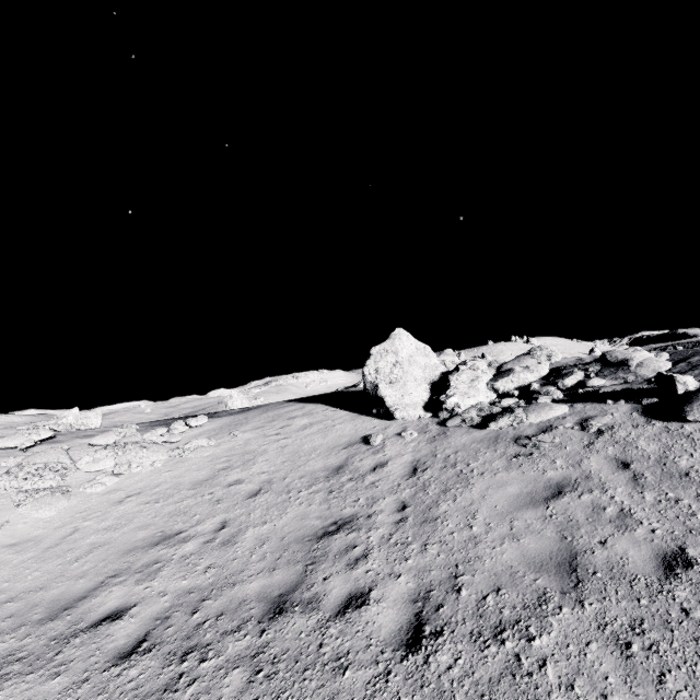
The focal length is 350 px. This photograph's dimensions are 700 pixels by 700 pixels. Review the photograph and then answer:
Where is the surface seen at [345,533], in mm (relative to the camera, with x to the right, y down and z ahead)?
(-95, 3533, 6750)

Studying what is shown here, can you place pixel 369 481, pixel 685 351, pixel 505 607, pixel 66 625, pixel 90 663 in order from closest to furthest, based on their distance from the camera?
pixel 505 607 < pixel 90 663 < pixel 66 625 < pixel 369 481 < pixel 685 351

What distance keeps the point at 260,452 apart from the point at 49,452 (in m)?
7.88

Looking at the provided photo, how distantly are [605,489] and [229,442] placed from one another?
38.0 feet

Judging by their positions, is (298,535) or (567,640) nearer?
(567,640)

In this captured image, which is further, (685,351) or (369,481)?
(685,351)

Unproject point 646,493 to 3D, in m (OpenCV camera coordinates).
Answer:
(4.75, 2.30, 5.60)

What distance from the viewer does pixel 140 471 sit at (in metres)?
11.8

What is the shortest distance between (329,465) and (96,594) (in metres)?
5.48

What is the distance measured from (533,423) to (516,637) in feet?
19.3

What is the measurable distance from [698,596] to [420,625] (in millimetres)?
3099

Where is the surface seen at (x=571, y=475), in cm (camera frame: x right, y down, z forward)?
(415, 234, 655)

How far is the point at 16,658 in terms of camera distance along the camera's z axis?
17.2 feet

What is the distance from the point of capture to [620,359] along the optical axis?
33.2ft

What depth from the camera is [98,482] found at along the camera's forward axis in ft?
36.8

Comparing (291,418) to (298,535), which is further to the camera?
(291,418)

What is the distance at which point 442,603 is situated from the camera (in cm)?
469

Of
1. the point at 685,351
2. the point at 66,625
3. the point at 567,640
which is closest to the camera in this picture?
the point at 567,640

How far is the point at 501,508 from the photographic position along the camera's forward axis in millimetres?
6246

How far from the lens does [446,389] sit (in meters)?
11.9

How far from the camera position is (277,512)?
806 cm

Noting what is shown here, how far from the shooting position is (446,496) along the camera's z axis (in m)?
7.09

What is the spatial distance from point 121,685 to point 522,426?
8.99 m
